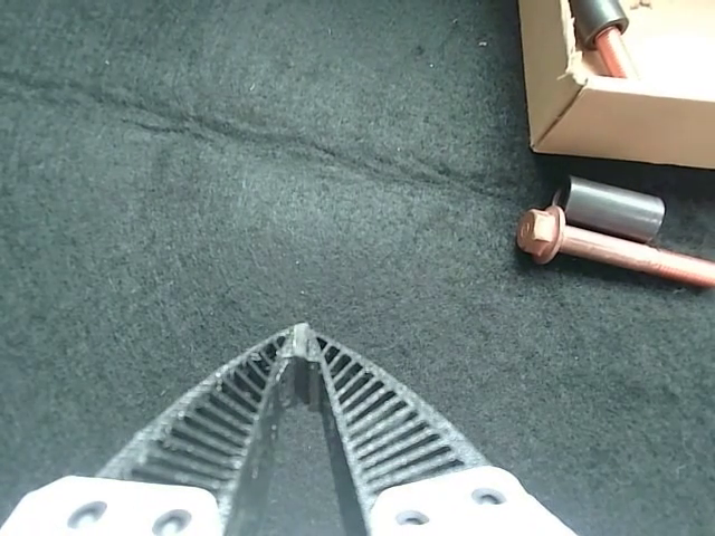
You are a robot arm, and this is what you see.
[request] The point at column 530, row 236 from the point at column 60, row 86, distance?
a: 167 mm
b: 104 mm
[reply] a: 167 mm
[request] Less than 77 mm between the lens and the point at column 482, row 200?
a: No
b: Yes
[reply] a: No
[request] How far from the camera would you say the point at column 289, row 76 is?
a: 185 mm
b: 102 mm
[reply] a: 185 mm
[request] Could you estimate how far the point at column 53, row 60 is from the camera?
a: 99 mm
b: 176 mm
[reply] b: 176 mm
[request] The point at column 60, row 86: less than 100 mm from camera?
a: No
b: Yes
[reply] a: No
[request] Please verify whether the lens is less than 400 mm from the point at column 108, row 149.
a: Yes
b: No
[reply] a: Yes
[request] For this image, determine the depth of the point at column 391, row 38.
a: 197 mm
b: 411 mm
[reply] a: 197 mm
[request] i need the depth for the point at column 530, row 236
a: 171 mm
b: 314 mm
[reply] a: 171 mm
